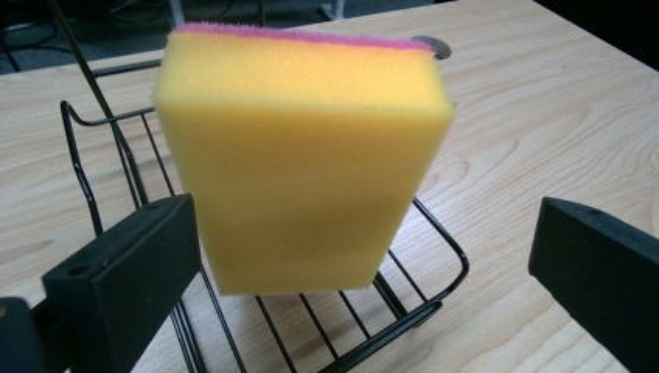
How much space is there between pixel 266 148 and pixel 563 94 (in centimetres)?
38.7

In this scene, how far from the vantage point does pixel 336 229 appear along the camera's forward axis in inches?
4.55

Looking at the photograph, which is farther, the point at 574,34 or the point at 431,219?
the point at 574,34

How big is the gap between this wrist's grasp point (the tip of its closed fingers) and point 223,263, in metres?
0.06

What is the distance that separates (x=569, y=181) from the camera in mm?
275

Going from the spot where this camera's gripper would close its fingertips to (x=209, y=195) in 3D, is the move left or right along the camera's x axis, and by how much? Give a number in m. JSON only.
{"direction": "left", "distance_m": 0.039}

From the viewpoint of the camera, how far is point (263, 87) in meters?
0.07

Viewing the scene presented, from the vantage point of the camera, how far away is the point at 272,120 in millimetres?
77

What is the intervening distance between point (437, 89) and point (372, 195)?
3.5 centimetres

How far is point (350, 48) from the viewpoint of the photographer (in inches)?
3.48

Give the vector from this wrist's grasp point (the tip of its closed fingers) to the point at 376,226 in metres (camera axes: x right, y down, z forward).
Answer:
(0.007, 0.006, 0.003)

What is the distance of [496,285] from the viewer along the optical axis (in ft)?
0.69

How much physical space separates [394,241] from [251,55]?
6.61 inches

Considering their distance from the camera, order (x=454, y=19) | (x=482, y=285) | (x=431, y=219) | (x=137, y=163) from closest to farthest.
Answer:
(x=431, y=219) → (x=482, y=285) → (x=137, y=163) → (x=454, y=19)

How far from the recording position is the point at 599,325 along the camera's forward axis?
6.9 centimetres

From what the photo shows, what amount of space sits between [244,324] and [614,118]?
1.297 feet

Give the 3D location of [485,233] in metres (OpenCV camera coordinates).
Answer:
(0.109, 0.033, 0.234)

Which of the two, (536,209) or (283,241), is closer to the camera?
(283,241)

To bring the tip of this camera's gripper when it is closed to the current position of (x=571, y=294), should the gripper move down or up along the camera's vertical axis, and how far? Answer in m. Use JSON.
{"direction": "down", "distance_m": 0.017}

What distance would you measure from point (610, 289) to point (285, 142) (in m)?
0.08

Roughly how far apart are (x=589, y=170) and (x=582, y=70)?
0.17 metres

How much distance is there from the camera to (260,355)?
0.17 m

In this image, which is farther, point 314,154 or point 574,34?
point 574,34

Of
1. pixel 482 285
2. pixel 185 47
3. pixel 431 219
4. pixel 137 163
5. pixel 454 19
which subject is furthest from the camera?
pixel 454 19

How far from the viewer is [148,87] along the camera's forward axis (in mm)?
285

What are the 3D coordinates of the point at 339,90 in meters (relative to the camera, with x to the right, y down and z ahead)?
(0.002, -0.022, 0.079)

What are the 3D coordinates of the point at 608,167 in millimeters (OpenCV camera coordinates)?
(243, -17, 291)
